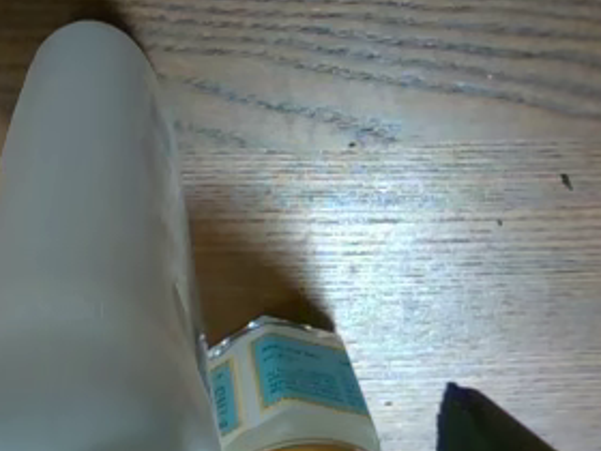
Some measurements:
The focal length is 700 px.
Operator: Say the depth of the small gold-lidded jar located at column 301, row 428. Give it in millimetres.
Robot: approximately 157 mm
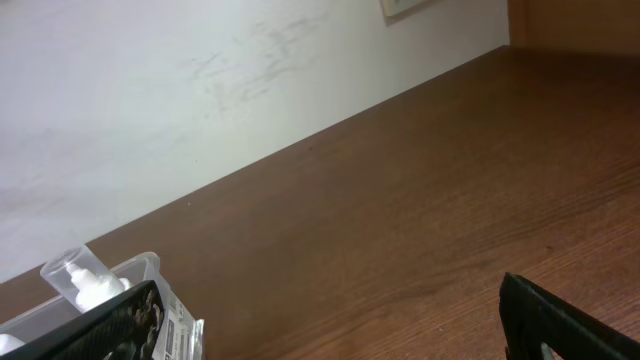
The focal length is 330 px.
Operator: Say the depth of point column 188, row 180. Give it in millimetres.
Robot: approximately 607 mm
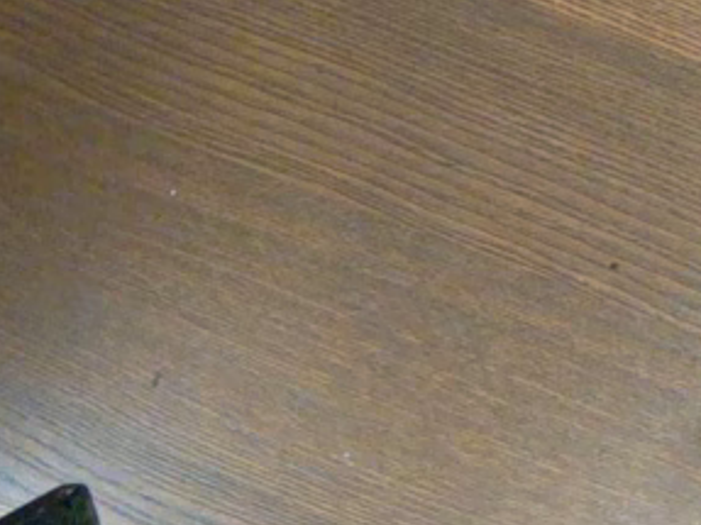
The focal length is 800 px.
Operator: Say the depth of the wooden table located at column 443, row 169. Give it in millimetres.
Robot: approximately 334 mm
